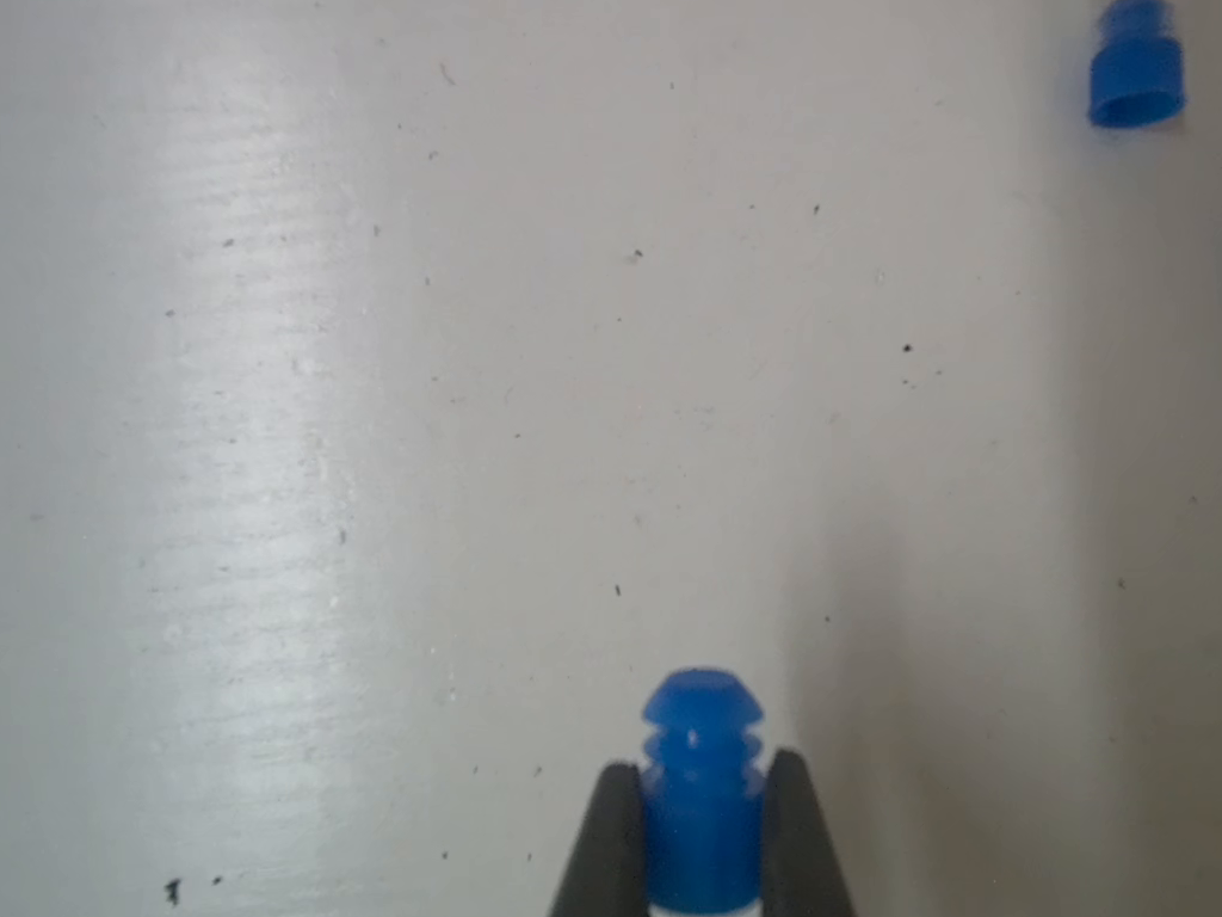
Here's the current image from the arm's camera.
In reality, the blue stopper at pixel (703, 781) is 0.013 metres wide.
